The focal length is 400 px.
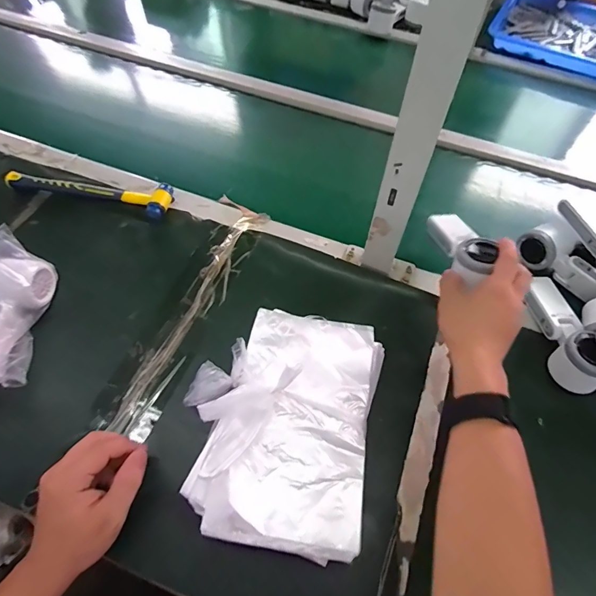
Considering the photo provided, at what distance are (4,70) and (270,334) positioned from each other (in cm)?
188.7

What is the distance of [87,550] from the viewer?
0.332 meters

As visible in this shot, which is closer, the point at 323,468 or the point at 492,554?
the point at 492,554

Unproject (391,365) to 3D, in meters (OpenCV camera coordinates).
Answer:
(0.115, 0.083, 0.481)

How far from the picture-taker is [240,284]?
526mm

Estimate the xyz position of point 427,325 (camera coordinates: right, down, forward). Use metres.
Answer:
(0.166, 0.036, 0.501)

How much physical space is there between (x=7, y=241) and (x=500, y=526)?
1.841 feet

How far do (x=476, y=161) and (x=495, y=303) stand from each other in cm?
42.1

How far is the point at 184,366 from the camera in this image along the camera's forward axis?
46.7cm

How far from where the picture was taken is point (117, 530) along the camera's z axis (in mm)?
346

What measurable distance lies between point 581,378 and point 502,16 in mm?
924

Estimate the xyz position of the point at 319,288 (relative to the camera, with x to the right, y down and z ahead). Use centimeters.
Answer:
(2.9, -1.2, 51.8)

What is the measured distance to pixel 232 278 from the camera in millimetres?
530

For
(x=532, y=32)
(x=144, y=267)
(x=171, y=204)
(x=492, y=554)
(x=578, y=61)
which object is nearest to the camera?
(x=492, y=554)

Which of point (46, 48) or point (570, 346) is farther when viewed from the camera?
point (46, 48)

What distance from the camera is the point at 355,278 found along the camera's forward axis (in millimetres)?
524

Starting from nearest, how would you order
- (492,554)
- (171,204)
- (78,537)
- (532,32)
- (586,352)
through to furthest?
(492,554)
(78,537)
(586,352)
(171,204)
(532,32)

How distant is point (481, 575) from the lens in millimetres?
277

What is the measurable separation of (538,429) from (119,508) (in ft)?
1.547

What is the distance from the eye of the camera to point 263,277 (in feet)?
1.723

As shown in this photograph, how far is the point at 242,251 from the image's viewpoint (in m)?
0.548

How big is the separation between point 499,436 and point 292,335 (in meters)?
0.221

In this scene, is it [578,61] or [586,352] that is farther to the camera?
[578,61]
